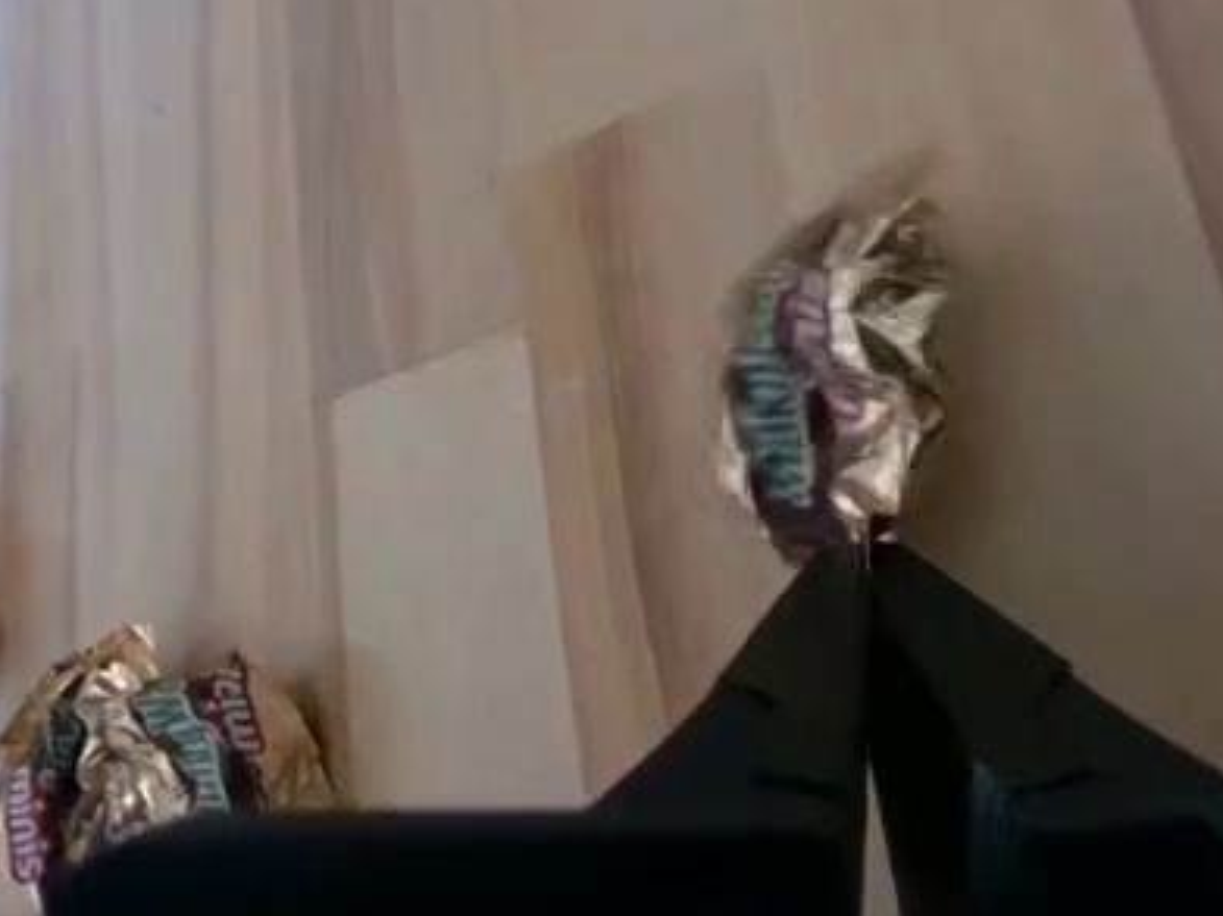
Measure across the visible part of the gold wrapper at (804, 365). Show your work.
Physical span ≈ 2.4 cm
Edge pixels: (726, 363), (936, 369)
Apparent span = √((936 - 726)² + (369 - 363)²) = 210 px
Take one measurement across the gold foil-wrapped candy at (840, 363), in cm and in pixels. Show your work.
Physical span ≈ 2.4 cm
Edge pixels: (726, 360), (936, 366)
Apparent span = √((936 - 726)² + (366 - 360)²) = 210 px
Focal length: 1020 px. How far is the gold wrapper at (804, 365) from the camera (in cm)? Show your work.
Distance from the camera = focal length · physical span / apparent span = 1020 · 2.4 / 210 = 11.7 cm
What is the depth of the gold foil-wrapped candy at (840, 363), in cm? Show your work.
Distance from the camera = focal length · physical span / apparent span = 1020 · 2.4 / 210 = 11.7 cm
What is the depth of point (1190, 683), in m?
0.106
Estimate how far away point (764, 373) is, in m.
0.116
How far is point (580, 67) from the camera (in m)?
0.157
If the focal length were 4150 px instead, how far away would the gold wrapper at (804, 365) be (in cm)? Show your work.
Distance from the camera = focal length · physical span / apparent span = 4150 · 2.4 / 210 = 47.4 cm
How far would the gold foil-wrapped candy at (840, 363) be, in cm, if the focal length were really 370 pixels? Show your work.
Distance from the camera = focal length · physical span / apparent span = 370 · 2.4 / 210 = 4.2 cm
